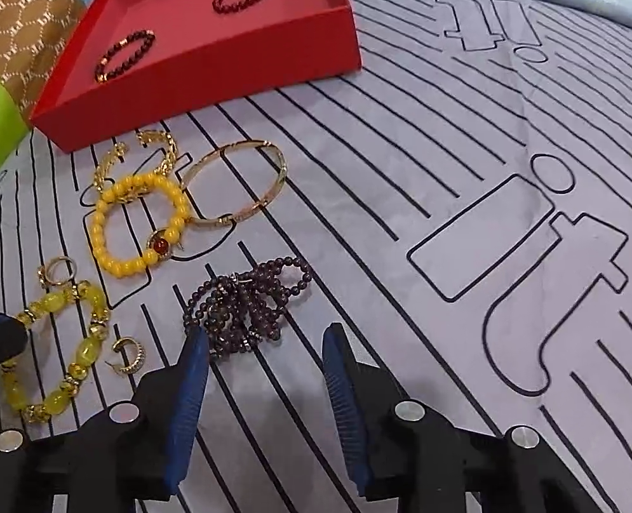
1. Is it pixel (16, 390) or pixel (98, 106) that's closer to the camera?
Pixel (16, 390)
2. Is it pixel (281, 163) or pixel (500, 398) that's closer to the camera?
Pixel (500, 398)
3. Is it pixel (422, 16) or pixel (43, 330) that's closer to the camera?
Pixel (43, 330)
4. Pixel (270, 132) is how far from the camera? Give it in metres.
About 0.219m
